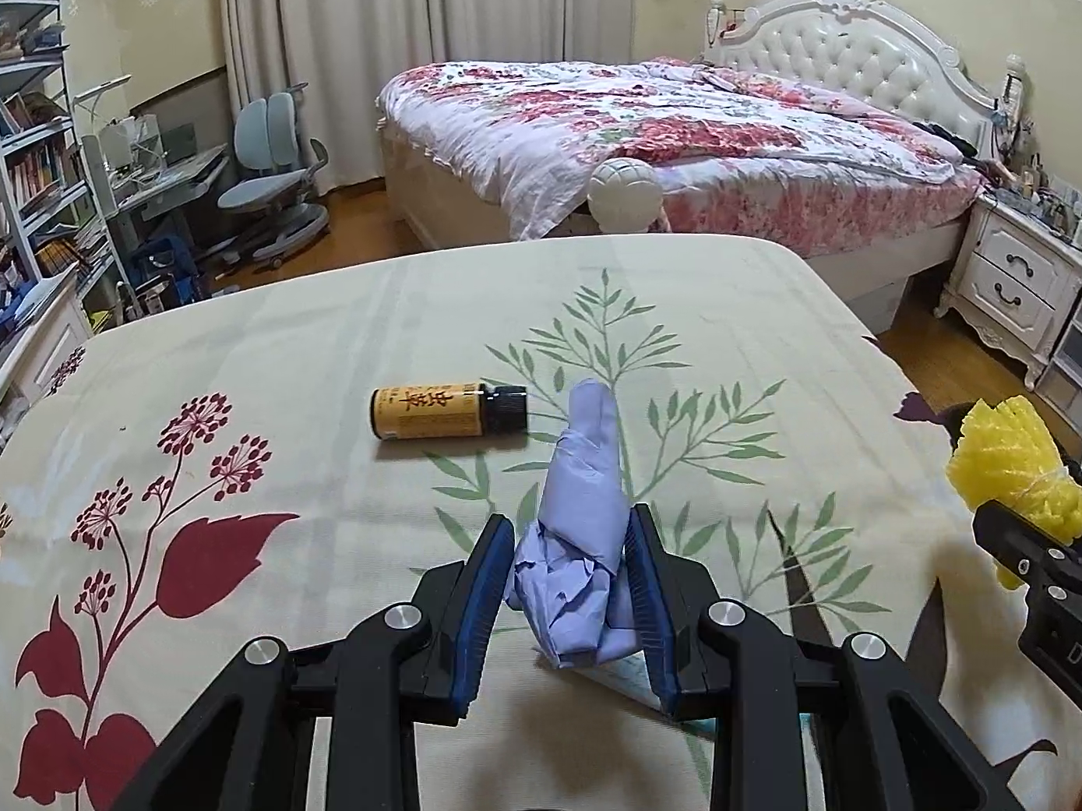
What's the span of the bottle at (x=445, y=412) along its longest direction?
=> 71 mm end to end.
Does the width of the bottle at (x=445, y=412) exceed 10 mm?
=> Yes
Work out how far the floral cloth at (x=248, y=368) is from the camera's viewpoint.
=> Roughly 263 mm.
